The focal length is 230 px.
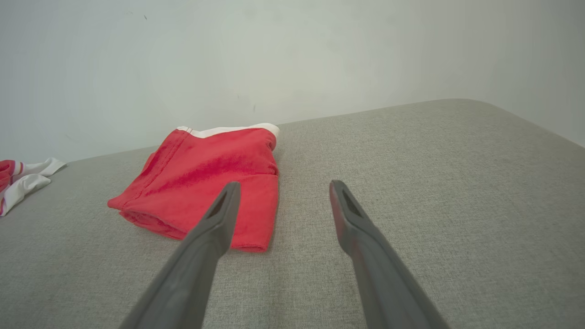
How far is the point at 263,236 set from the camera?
190 mm

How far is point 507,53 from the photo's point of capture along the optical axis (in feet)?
1.668

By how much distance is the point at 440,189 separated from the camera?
220 millimetres

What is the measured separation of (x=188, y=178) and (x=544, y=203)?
1.131 feet

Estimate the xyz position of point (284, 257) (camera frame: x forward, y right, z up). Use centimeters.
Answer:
(18.8, -0.8, -6.4)

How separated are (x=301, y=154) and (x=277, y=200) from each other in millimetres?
101

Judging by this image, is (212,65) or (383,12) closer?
(383,12)

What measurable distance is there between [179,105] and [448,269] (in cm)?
66.2

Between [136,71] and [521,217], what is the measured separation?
764mm

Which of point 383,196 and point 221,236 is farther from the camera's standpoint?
point 383,196

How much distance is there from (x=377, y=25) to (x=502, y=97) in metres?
0.389

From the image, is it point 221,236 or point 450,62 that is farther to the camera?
point 450,62

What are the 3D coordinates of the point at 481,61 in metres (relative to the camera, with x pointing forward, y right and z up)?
(0.520, 0.455, 0.292)

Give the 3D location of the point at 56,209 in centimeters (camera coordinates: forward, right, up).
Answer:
(30.8, -34.9, -4.0)

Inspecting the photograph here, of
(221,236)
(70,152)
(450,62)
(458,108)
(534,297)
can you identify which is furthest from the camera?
(70,152)

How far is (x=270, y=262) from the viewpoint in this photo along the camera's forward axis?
18.7 centimetres

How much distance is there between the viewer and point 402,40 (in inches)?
19.83

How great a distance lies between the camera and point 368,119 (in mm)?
388

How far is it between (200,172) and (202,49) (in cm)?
42.8

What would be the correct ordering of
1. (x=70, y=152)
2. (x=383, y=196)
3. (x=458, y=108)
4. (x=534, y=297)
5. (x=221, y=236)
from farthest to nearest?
1. (x=70, y=152)
2. (x=458, y=108)
3. (x=383, y=196)
4. (x=534, y=297)
5. (x=221, y=236)

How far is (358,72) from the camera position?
0.541 m

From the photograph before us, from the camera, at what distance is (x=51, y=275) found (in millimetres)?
213

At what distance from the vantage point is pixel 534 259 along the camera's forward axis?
0.500 feet
